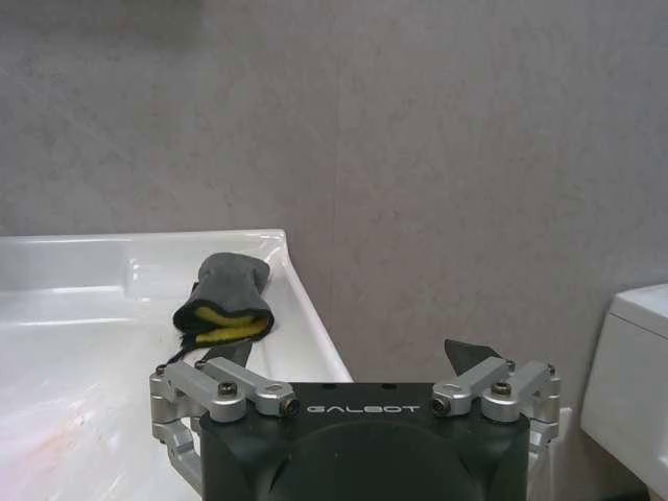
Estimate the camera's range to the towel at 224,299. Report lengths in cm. The towel at 224,299 sits about 43 cm away.
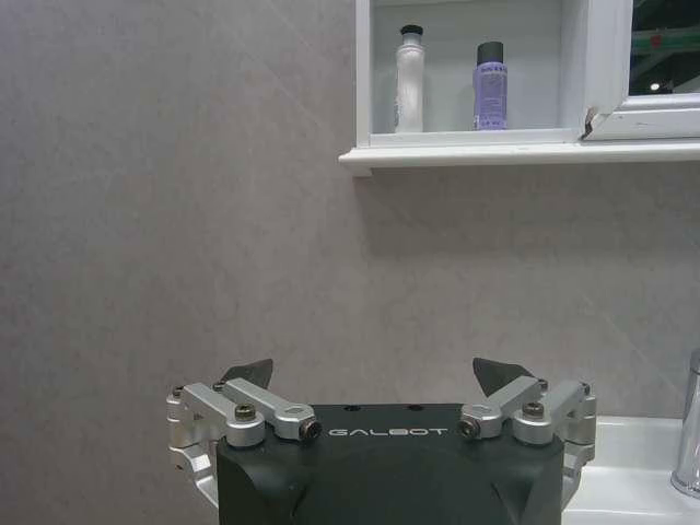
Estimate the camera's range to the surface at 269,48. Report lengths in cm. The surface at 269,48 sits about 66 cm away.
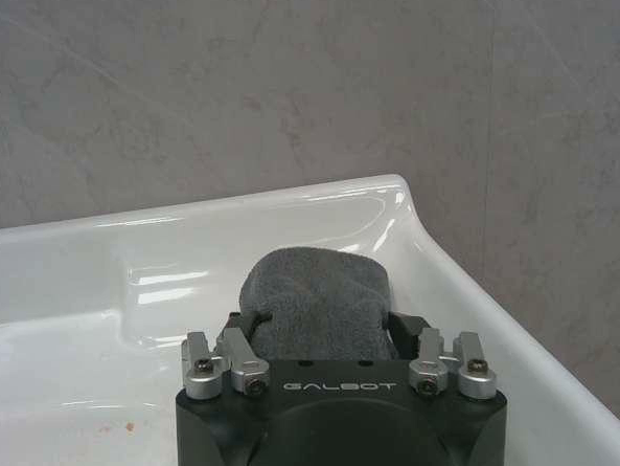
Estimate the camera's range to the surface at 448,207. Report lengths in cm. The surface at 448,207 sits about 35 cm away.
